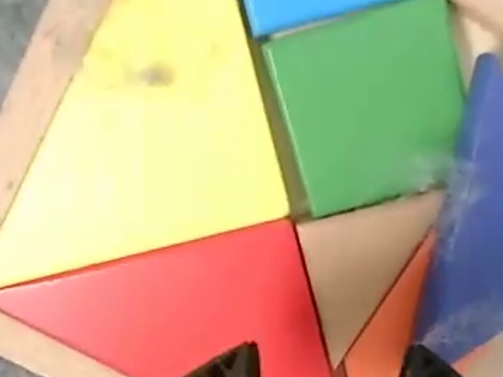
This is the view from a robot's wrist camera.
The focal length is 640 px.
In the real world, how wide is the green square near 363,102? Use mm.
34 mm
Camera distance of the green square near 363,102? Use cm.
12.4 cm
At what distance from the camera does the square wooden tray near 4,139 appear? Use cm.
12.4 cm
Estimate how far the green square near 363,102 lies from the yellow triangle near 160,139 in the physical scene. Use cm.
4.0 cm
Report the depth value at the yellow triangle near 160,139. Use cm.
12.4 cm
